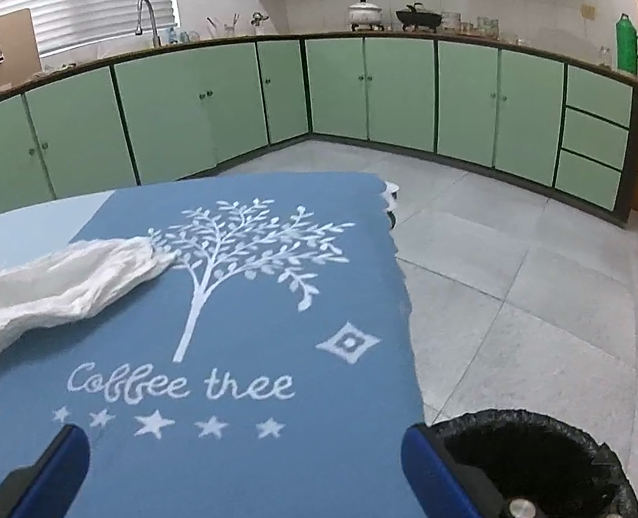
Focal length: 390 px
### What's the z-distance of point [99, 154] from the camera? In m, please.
1.54 metres

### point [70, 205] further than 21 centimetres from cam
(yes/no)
Yes

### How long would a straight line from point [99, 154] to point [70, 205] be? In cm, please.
136 centimetres

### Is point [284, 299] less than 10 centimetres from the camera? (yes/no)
No

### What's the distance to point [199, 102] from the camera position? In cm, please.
189 centimetres

